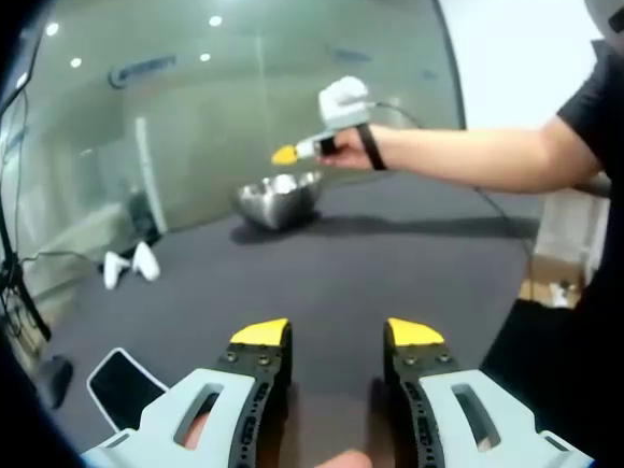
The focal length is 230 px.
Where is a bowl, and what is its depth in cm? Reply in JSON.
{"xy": [275, 198], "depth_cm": 37.8}
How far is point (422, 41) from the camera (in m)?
1.02
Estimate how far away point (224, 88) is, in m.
0.57
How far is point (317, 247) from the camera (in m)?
0.36
